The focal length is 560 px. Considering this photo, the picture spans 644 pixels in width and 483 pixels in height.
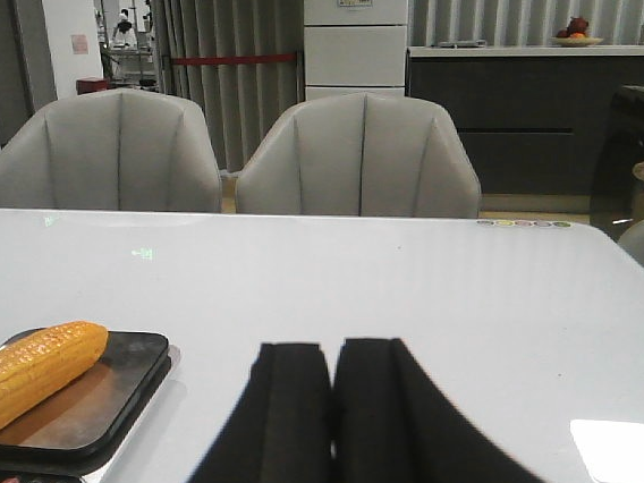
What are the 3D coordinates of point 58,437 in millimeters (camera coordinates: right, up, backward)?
(-165, -122, -354)

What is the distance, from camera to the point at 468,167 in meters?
1.03

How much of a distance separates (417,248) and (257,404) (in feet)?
2.21

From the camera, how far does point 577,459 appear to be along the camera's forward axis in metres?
0.39

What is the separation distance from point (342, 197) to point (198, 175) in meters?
0.30

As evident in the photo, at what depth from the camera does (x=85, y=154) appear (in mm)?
1198

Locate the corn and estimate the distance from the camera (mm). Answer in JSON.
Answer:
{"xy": [22, 374], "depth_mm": 363}

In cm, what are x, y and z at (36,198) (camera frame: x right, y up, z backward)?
(-58.9, 8.8, -115.7)

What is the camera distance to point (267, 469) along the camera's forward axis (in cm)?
7.6

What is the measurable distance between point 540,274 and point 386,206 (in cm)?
51.1

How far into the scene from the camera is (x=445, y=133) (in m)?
1.08

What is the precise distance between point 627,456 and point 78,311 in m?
0.51

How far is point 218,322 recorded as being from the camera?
566 mm

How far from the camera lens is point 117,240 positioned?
79.4cm

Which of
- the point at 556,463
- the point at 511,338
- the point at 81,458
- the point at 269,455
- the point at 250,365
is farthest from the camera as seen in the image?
the point at 511,338

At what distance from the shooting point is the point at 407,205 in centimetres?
113.2

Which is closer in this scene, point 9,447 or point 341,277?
point 9,447

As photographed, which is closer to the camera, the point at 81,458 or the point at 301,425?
the point at 301,425
